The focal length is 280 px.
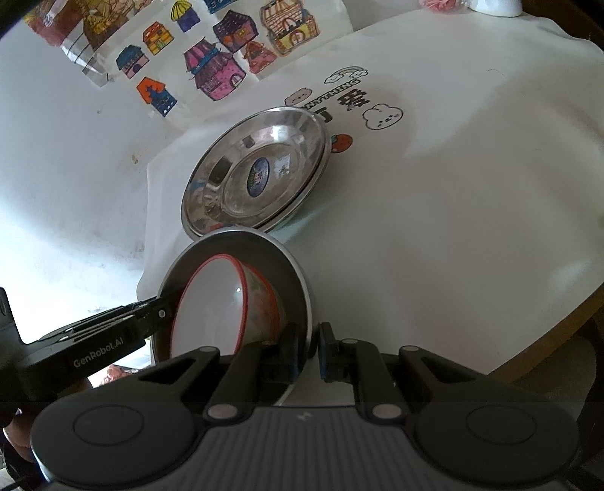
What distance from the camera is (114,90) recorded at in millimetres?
309

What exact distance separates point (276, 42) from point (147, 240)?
0.362m

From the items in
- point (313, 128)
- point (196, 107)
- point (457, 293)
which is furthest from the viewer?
point (196, 107)

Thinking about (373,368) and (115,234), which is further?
(115,234)

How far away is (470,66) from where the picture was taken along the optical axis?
0.723 ft

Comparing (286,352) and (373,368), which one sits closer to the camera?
(373,368)

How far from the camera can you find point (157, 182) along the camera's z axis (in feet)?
1.291

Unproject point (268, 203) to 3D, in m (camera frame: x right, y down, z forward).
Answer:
(-0.033, -0.053, 0.247)

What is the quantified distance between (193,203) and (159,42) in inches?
11.38

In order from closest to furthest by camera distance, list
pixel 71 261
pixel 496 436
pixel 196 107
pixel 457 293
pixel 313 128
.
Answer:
1. pixel 496 436
2. pixel 457 293
3. pixel 313 128
4. pixel 196 107
5. pixel 71 261

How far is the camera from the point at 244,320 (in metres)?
0.122

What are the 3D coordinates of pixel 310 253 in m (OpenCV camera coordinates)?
(0.004, -0.007, 0.217)

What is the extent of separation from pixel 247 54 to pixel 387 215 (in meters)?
0.363

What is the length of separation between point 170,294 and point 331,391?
0.127 meters

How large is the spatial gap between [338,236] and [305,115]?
12.5 centimetres

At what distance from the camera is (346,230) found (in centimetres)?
21.1

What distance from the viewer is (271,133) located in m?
0.272

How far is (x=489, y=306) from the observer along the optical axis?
144mm

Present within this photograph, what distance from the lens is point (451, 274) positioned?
16.3 cm

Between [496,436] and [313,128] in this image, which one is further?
[313,128]

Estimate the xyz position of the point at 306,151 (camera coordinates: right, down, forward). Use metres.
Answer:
(0.001, -0.098, 0.234)

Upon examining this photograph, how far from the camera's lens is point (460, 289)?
0.157 meters

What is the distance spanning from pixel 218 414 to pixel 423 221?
7.03 inches
